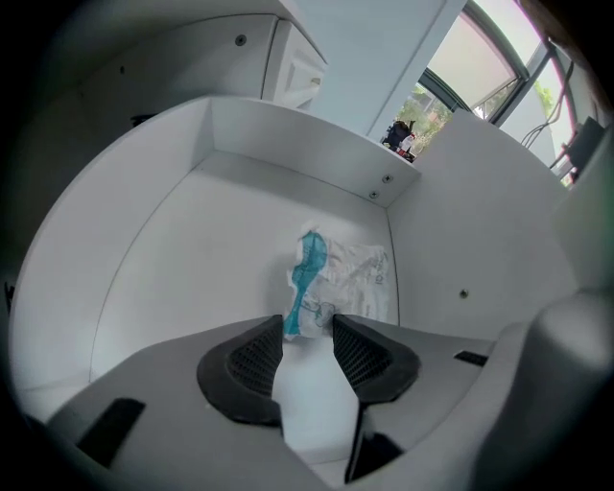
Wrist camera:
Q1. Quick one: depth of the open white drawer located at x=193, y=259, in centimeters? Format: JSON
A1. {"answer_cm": 10.2}

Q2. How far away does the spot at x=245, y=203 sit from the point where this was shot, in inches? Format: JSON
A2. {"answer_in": 5.3}

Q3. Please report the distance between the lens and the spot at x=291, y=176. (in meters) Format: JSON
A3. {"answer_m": 0.167}

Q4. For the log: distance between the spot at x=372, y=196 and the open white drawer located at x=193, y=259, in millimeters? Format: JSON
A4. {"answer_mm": 219}

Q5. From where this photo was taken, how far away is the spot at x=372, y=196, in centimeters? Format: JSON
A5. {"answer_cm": 18.7}

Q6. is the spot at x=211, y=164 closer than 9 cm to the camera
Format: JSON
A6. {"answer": false}

